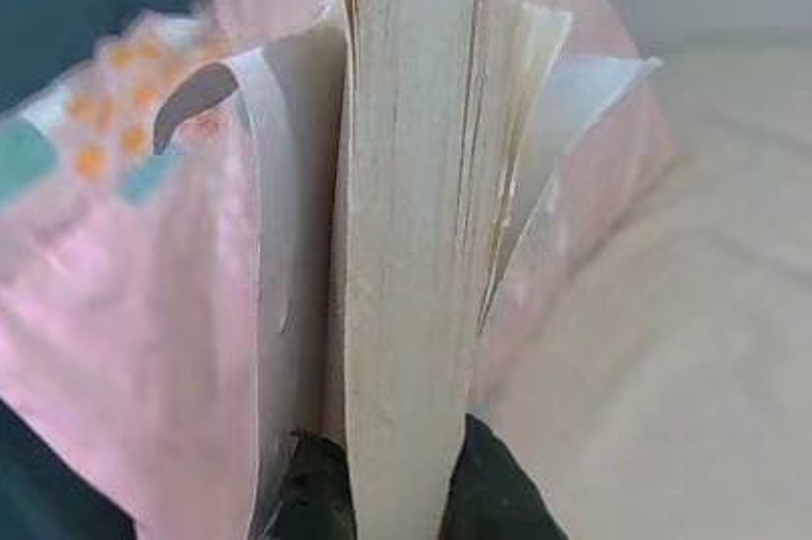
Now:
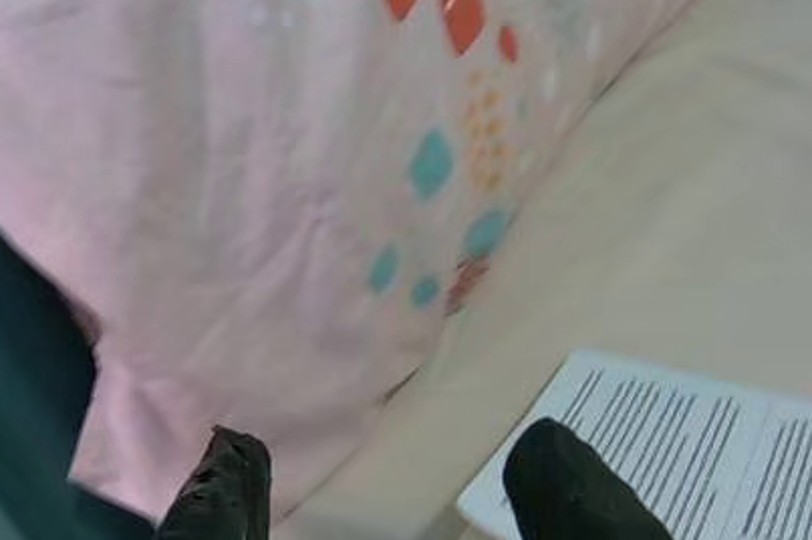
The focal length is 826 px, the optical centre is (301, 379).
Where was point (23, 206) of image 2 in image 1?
[75, 439]
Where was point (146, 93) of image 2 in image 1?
[168, 352]
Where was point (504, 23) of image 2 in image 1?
hidden
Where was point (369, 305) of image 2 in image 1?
hidden
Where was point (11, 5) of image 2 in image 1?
[66, 297]
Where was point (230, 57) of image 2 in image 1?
[235, 319]
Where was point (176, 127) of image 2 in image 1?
[193, 375]
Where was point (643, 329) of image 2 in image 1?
[602, 502]
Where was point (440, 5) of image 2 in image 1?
hidden
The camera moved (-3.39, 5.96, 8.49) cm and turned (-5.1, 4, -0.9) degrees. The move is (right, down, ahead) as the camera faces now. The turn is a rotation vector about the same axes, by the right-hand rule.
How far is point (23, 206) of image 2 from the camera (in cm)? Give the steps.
Match in image 1: (75, 439)
Lens distortion: small
Without the rotation = (75, 439) rotated by (5.1, -4, 0.9) degrees = (12, 362)
Disparity in y = 362 - 206 = 156 px
Pixels from centre = 362 - 379 = -17 px
Depth = (focal length · move down - pixels from centre · move ahead) / disparity = (826 · 5.96 - (-17) · 8.49) / 156 = (4922.96 - (-144.33)) / 156 = 5067.29 / 156 = 32.5 cm
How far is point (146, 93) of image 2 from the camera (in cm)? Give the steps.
Match in image 1: (168, 352)
Lens distortion: small
Without the rotation = (168, 352) rotated by (5.1, -4, 0.9) degrees = (108, 274)
Disparity in y = 274 - 93 = 181 px
Pixels from centre = 274 - 379 = -105 px
Depth = (focal length · move down - pixels from centre · move ahead) / disparity = (826 · 5.96 - (-105) · 8.49) / 181 = (4922.96 - (-891.45)) / 181 = 5814.41 / 181 = 32.1 cm
